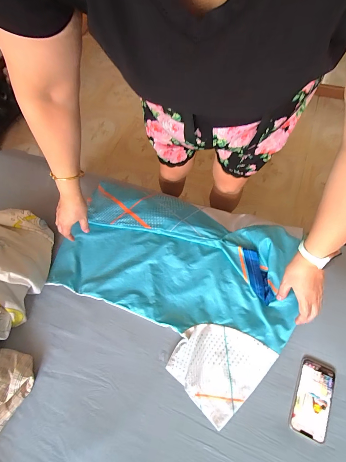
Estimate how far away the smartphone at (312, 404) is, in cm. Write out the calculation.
Edge pixels: (321, 361), (305, 436)
Actual size across the line of sight ≈ 17.1 cm
Apparent size = sqrt((321 - 305)^2 + (436 - 361)^2) = 77 px
Focal length ≈ 230 px
Distance = focal length * actual size / apparent size = 230 * 17.1 / 77 = 51.1 cm
